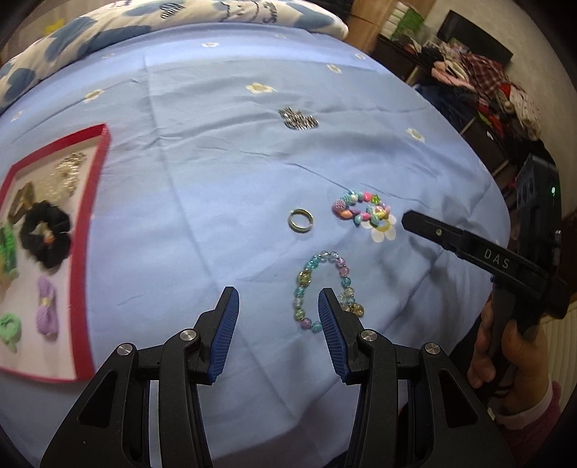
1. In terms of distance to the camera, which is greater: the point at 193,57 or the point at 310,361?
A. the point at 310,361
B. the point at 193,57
B
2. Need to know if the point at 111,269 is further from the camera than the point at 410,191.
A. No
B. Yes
A
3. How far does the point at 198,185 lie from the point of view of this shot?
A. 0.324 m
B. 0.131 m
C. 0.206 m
C
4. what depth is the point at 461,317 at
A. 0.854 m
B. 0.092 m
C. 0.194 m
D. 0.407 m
C
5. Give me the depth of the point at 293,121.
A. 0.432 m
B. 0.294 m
B
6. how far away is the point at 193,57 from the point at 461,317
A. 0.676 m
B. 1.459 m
A
